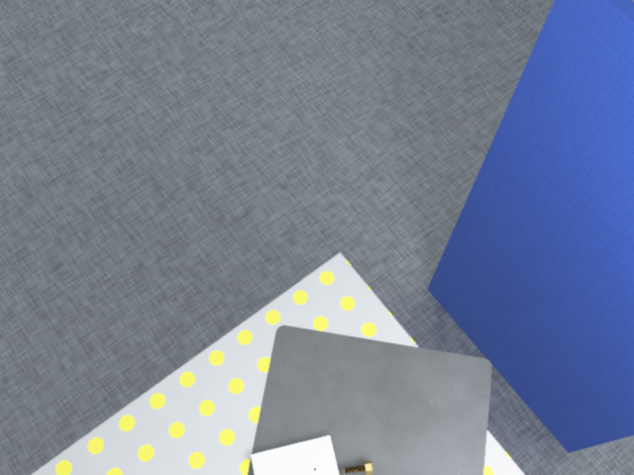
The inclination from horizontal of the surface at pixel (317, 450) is 0 deg.
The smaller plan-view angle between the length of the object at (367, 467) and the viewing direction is 85 deg.
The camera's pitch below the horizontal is 68 deg.
